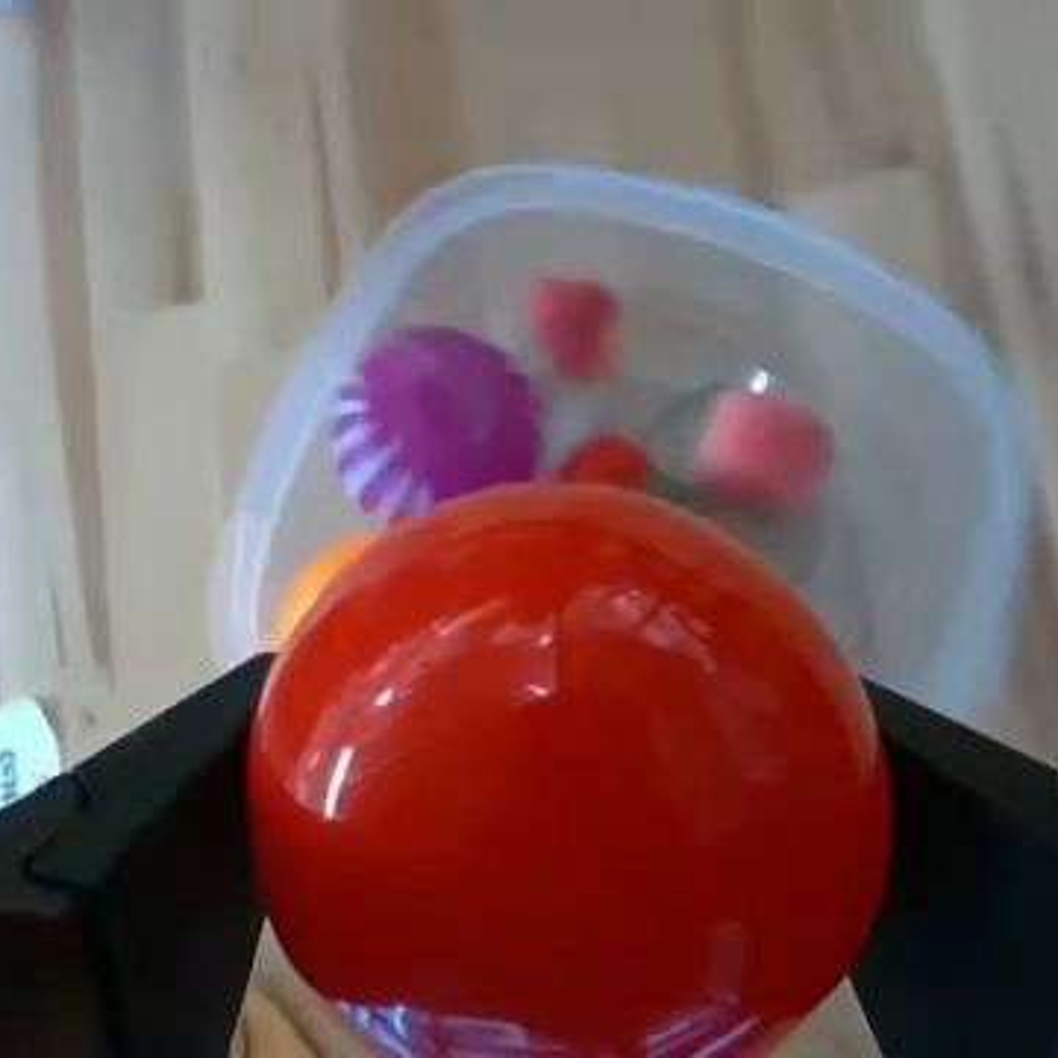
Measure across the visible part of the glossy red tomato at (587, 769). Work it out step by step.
Real span ≈ 5.1 cm
Opposite edges: (251, 769), (883, 769)
Span in the image = 883 − 251 = 632 px
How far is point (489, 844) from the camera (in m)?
0.071
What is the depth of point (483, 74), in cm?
28.0
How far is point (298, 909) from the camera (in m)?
0.075
